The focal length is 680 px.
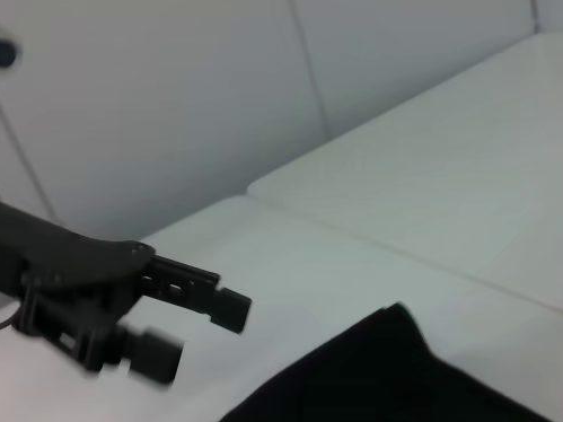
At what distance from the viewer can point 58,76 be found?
803 millimetres

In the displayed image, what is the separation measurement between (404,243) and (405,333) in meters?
0.163

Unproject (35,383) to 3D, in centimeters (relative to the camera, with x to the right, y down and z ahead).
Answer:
(-20.3, 14.3, 57.8)

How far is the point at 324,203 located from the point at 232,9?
0.970 feet

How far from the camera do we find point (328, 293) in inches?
22.43

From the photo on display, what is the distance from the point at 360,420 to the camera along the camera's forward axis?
40.7 cm

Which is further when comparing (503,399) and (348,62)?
(348,62)

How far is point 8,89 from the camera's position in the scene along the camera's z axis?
78.5 cm

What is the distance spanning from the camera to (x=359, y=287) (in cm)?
56.5

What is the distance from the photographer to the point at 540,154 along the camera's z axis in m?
0.695

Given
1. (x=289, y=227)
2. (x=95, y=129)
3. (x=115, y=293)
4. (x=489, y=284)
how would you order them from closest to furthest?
(x=115, y=293) < (x=489, y=284) < (x=289, y=227) < (x=95, y=129)

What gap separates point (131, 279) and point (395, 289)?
0.774 ft

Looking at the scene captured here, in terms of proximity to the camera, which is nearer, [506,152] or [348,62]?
[506,152]

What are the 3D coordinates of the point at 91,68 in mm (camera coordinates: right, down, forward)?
(-221, -167, 816)

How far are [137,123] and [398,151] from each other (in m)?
0.324

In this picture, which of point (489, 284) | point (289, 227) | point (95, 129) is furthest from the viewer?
point (95, 129)

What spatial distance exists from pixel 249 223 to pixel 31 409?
29.4 centimetres

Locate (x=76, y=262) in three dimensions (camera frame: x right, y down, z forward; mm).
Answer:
(-113, 28, 385)

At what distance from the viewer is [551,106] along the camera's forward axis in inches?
31.57

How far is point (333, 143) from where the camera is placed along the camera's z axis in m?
0.907

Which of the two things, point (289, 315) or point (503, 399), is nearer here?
point (503, 399)

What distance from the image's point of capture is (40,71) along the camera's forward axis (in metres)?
0.793

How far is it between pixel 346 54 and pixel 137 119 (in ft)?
1.003
